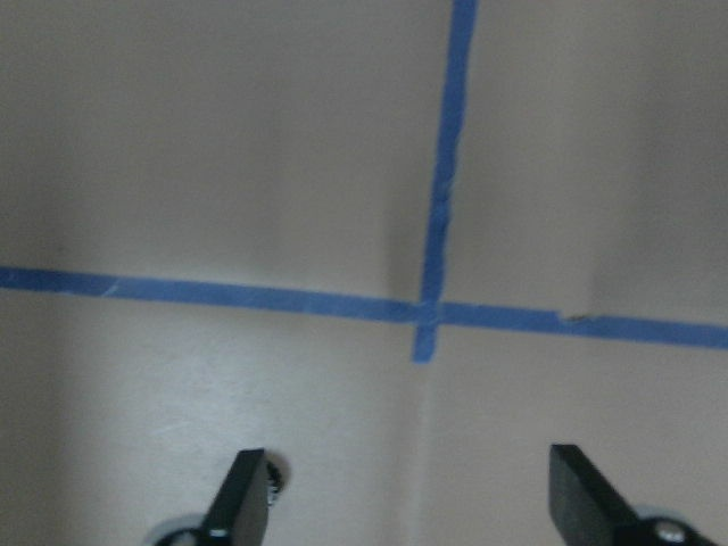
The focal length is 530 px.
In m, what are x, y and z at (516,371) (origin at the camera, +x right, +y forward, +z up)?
(0.063, 0.227, -0.044)

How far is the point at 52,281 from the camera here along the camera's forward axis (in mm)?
234

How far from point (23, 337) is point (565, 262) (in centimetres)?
24.3

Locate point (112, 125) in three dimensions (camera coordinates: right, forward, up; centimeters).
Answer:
(-11.1, 22.6, 6.2)

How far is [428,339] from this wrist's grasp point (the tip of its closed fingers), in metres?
0.076

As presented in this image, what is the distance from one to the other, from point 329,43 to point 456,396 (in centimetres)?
15.9

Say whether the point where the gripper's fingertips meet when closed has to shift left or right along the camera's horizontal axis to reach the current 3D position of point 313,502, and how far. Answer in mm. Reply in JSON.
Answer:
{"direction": "left", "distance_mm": 37}

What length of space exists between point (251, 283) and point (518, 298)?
11.5 centimetres

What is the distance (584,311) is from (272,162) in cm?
14.7

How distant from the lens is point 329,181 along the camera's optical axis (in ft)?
0.733

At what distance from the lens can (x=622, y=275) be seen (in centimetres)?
22.1

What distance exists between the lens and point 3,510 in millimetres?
247

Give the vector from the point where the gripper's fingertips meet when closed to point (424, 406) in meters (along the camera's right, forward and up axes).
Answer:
(0.013, 0.071, 0.000)

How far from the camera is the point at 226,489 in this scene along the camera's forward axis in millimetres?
124

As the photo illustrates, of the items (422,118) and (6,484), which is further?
(6,484)

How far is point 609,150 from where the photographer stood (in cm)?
21.6

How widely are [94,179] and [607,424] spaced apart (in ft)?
0.811

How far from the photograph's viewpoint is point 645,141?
0.215 m

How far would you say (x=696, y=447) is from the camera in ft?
0.744

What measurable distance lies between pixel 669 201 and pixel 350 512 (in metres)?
0.192

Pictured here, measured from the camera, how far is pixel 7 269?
0.771ft

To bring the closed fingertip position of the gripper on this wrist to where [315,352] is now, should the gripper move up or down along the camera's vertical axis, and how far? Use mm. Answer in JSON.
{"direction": "up", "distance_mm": 24}

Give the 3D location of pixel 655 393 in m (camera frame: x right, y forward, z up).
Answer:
(0.122, 0.225, -0.053)

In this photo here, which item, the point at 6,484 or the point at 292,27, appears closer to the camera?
the point at 292,27
